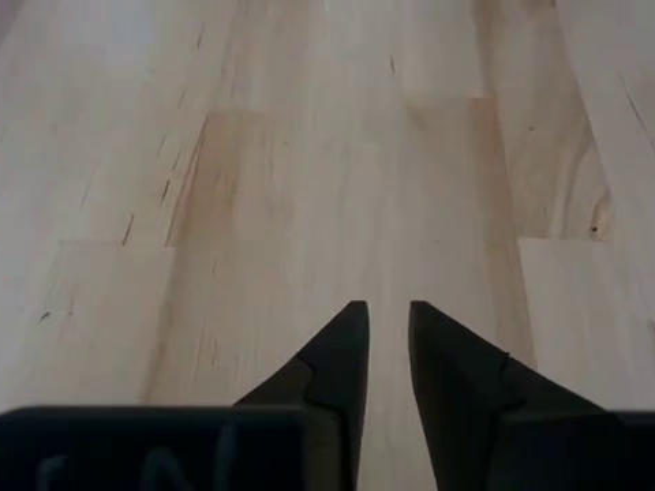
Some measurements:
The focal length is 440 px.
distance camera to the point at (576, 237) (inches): 7.1
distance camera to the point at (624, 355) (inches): 6.2
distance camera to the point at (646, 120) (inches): 8.3
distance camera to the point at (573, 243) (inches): 7.1
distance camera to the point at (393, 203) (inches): 7.4
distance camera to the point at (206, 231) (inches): 7.2
